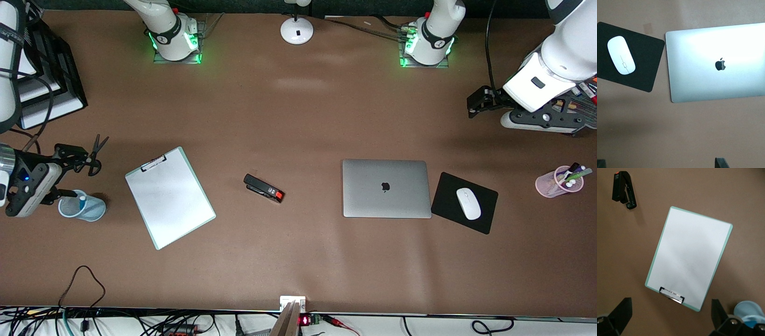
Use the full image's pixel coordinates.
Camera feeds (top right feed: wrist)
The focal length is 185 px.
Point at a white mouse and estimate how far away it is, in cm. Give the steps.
Pixel: (622, 55)
Edges: (613, 37), (628, 74)
Span in the image = sqrt((628 - 613)**2 + (74 - 37)**2) = 40 px
Real span ~ 11.1 cm
Depth = focal length * real span / span in the image = 185 * 11.1 / 40 = 51.3 cm
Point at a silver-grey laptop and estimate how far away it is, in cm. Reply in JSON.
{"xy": [719, 62], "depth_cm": 54.1}
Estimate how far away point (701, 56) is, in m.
0.539
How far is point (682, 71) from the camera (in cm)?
54.8
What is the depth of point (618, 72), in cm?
55.8
